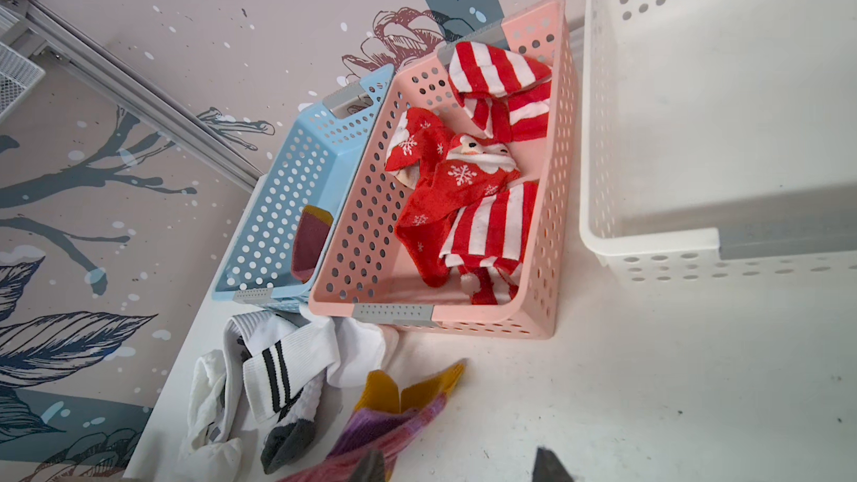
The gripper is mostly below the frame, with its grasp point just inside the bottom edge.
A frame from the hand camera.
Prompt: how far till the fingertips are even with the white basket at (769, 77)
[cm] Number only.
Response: 24.0

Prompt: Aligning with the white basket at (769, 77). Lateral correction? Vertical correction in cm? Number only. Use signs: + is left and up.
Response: (-23.8, 8.7)

